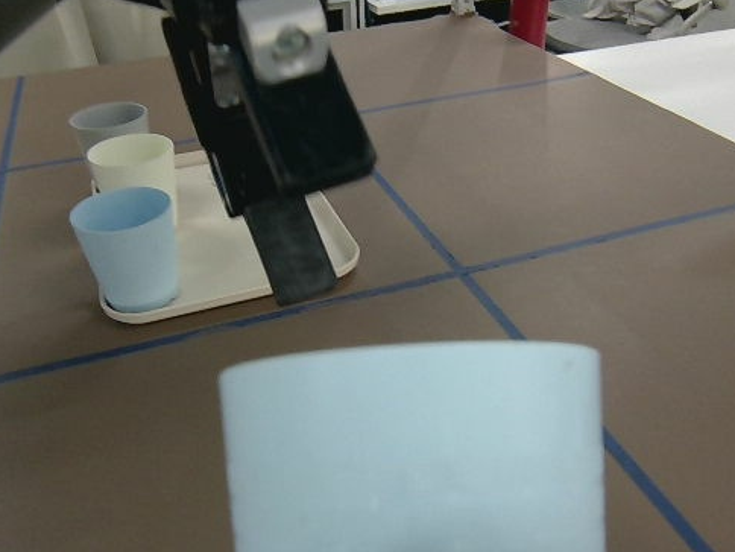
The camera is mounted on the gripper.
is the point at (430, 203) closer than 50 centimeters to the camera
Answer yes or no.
no
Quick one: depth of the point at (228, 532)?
approximately 39.2 centimeters
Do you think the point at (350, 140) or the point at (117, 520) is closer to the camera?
the point at (350, 140)
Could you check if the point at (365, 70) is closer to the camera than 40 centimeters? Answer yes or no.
no
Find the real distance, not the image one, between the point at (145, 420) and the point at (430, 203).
approximately 36.7 centimeters
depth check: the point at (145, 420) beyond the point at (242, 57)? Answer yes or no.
yes
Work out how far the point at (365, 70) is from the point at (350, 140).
approximately 92.1 centimeters
